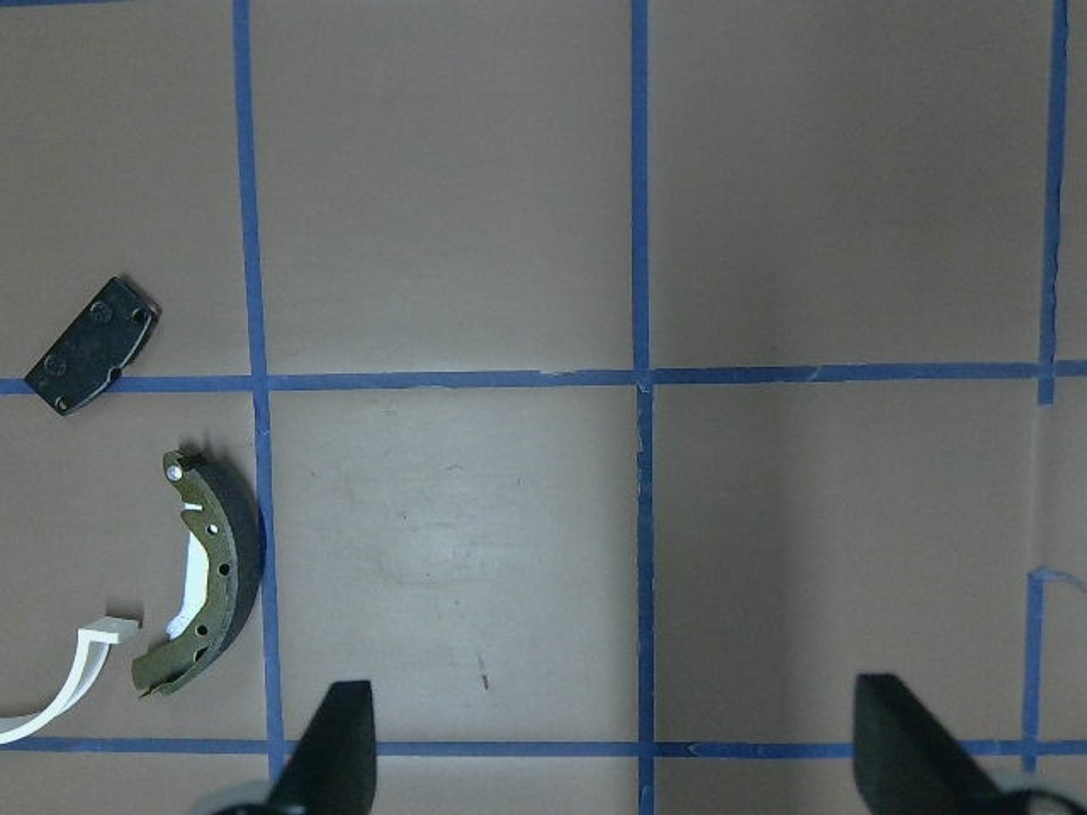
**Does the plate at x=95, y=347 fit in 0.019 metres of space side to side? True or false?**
False

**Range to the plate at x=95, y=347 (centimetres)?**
48.3 centimetres

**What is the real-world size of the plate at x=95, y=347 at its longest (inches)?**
3.6 inches

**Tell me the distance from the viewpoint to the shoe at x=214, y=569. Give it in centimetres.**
48.0 centimetres

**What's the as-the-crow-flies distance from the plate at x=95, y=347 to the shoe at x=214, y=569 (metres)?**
0.155 metres

